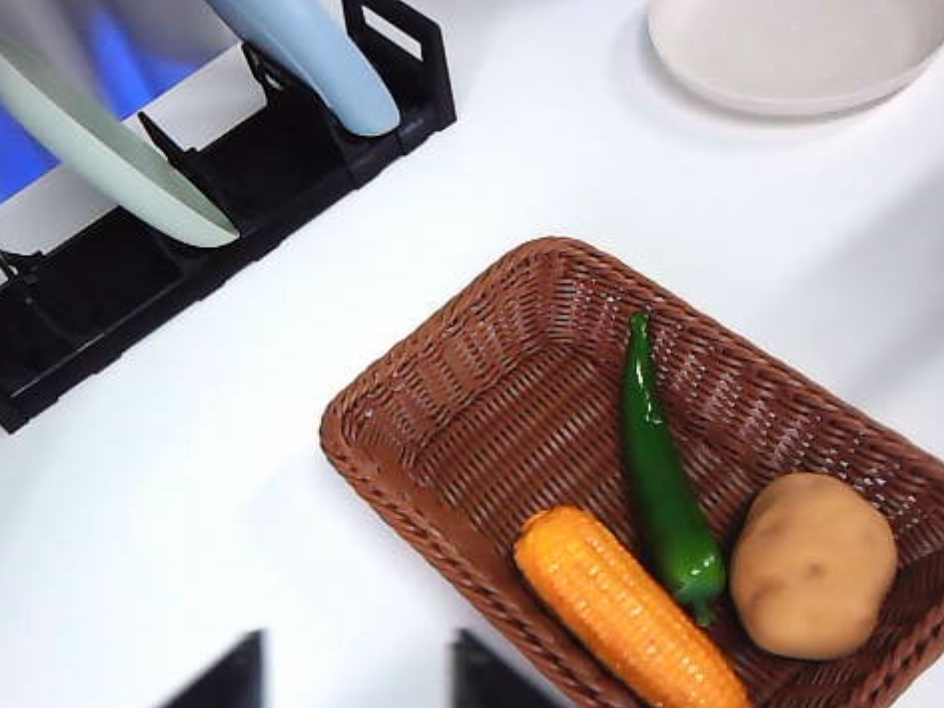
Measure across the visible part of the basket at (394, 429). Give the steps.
True size ≈ 29.2 cm
Opposite edges: (460, 293), (888, 703)
Size in the image = √((888 - 460)² + (703 - 293)²) = 593 px
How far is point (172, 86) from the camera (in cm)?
79.2
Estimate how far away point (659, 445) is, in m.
0.474
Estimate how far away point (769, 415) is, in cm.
46.2
